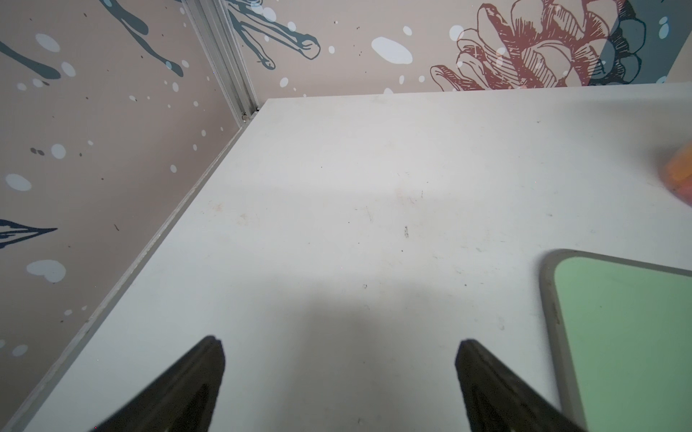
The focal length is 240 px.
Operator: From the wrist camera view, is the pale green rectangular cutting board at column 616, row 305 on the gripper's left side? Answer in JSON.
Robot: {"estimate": false}
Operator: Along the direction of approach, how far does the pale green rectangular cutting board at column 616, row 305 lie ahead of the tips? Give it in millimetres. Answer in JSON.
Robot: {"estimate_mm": 52}
